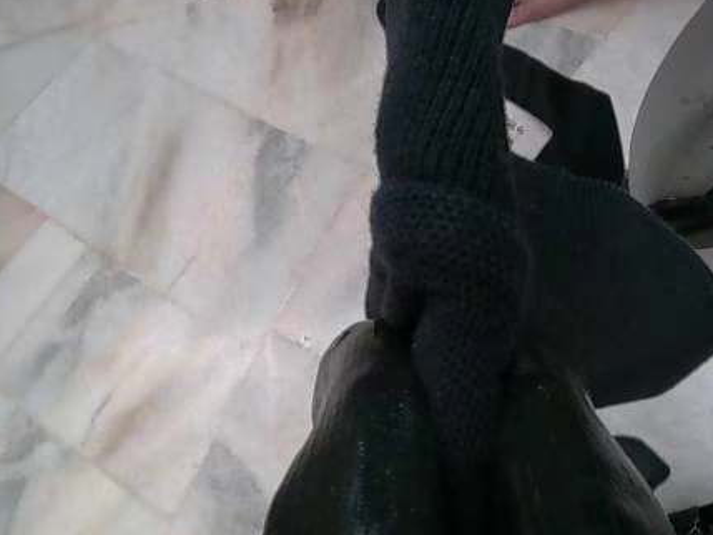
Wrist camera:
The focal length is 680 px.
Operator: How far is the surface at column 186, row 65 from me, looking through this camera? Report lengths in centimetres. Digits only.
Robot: 113.6
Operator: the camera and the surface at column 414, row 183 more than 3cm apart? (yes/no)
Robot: Yes.
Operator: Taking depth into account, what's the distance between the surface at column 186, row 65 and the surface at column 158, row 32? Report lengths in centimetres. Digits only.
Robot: 9.6
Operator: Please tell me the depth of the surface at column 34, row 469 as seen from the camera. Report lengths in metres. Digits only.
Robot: 1.014
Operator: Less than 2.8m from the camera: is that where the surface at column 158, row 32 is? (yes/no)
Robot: Yes.
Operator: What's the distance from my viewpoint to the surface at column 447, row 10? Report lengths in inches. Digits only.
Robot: 2.7
